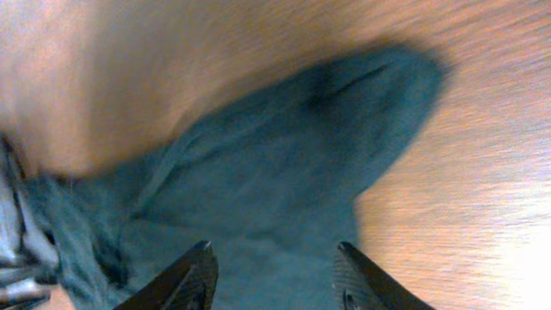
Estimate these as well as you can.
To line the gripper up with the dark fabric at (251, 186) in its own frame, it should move 1.6 cm left and 3.2 cm down.
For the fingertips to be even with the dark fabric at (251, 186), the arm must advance 10.0 cm.
